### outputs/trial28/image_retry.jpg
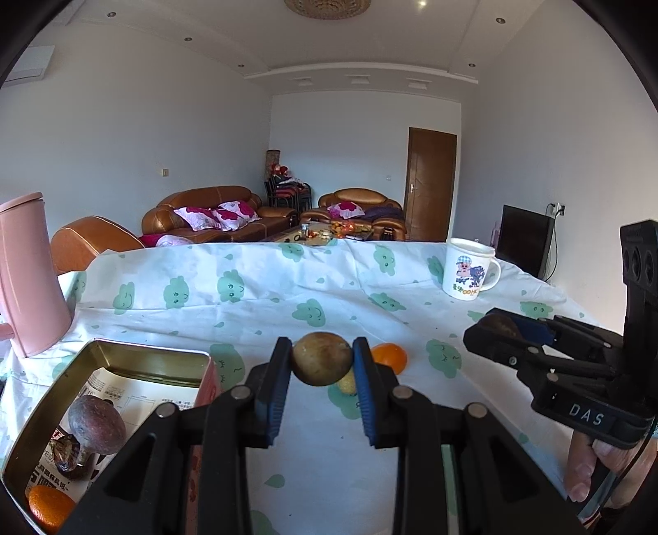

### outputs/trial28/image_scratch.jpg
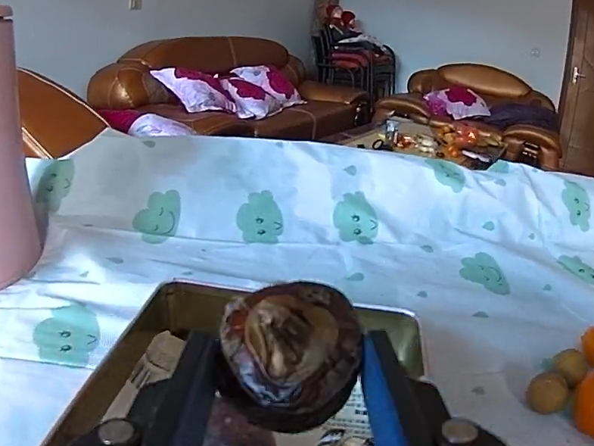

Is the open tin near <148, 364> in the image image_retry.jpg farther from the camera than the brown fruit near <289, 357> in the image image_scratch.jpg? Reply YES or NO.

YES

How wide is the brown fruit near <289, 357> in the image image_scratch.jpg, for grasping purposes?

34 mm

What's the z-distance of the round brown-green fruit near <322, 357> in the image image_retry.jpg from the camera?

104 mm

